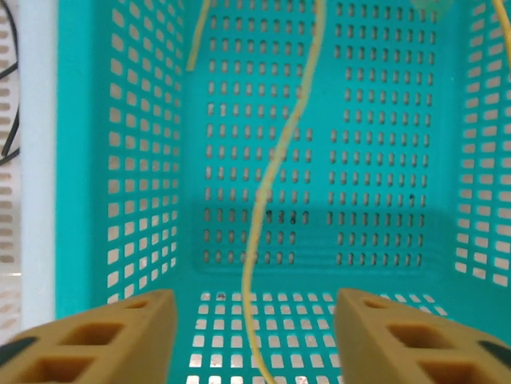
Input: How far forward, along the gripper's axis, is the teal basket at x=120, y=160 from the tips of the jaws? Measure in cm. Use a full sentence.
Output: The fingertips would draw level with the teal basket at x=120, y=160 after a forward move of 6.5 cm.
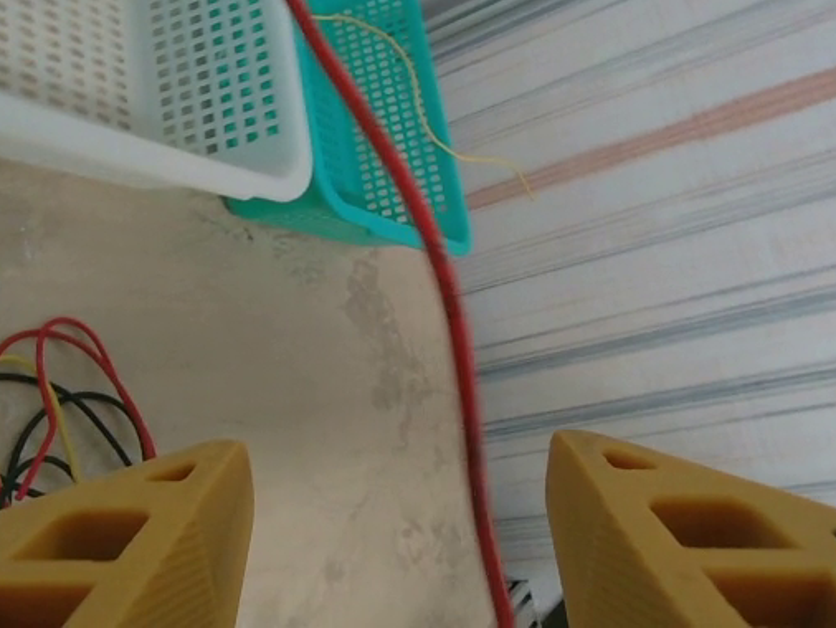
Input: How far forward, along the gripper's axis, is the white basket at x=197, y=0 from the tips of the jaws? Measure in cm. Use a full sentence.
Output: The fingertips would draw level with the white basket at x=197, y=0 after a forward move of 38.1 cm.
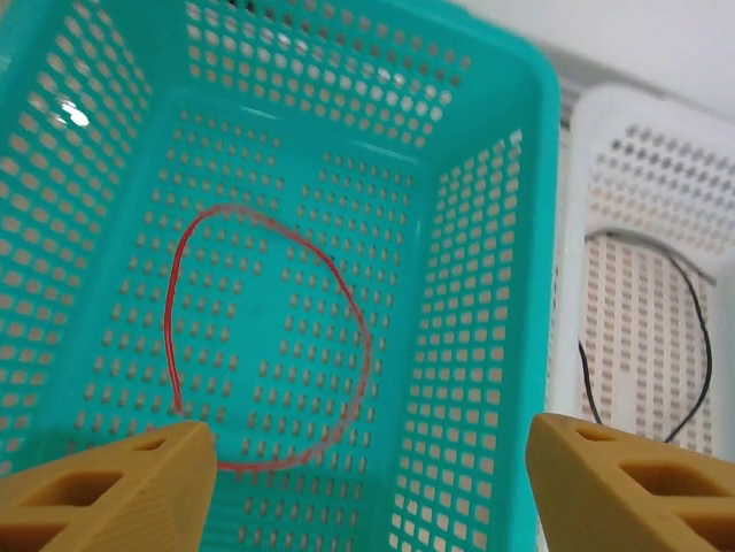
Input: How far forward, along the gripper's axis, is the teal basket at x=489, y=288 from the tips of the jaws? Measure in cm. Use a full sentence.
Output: The fingertips would draw level with the teal basket at x=489, y=288 after a forward move of 14.6 cm.
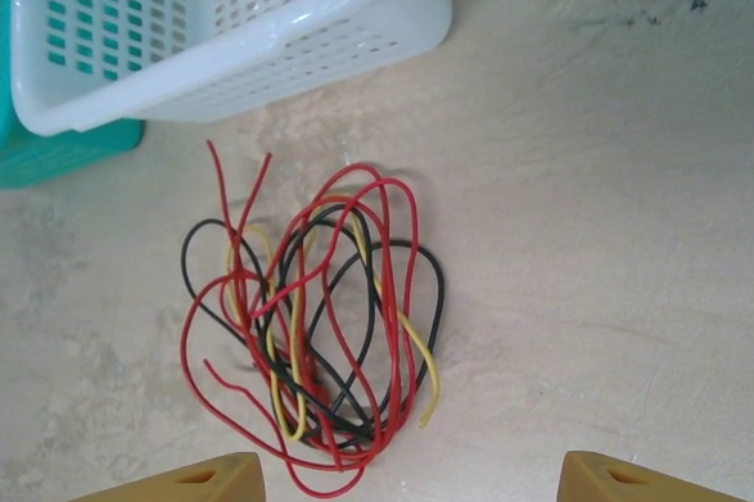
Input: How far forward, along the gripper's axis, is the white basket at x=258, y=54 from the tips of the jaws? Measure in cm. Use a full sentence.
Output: The fingertips would draw level with the white basket at x=258, y=54 after a forward move of 14.4 cm.
